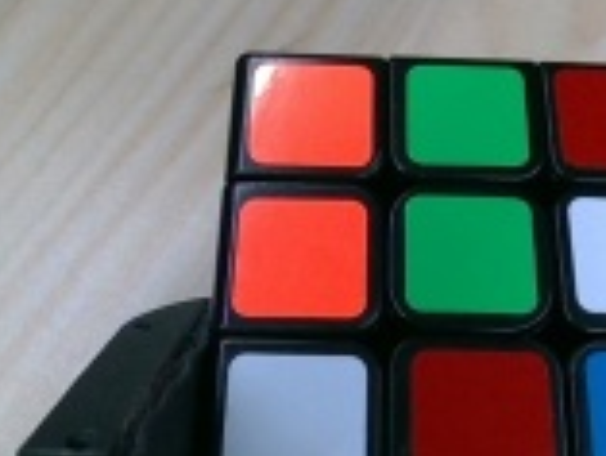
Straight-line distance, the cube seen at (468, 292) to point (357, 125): 0.024 m.
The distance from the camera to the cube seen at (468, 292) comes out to 0.089 m.
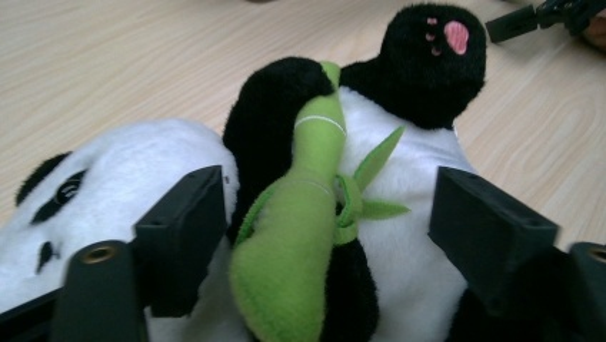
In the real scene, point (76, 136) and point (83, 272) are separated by 0.232 m, point to point.
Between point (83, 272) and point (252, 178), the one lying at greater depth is point (252, 178).
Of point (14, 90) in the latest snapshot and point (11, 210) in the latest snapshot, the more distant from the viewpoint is point (14, 90) in the latest snapshot.
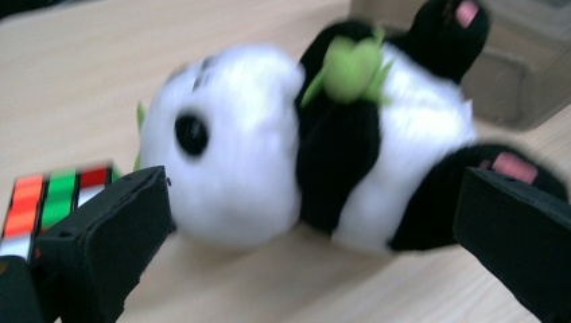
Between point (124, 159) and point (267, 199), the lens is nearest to point (267, 199).
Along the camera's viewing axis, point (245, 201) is 0.150 m out.
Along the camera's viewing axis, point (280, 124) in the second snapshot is 0.145 m out.
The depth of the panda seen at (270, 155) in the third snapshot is 0.151 m.
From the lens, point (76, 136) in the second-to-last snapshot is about 0.238 m away.
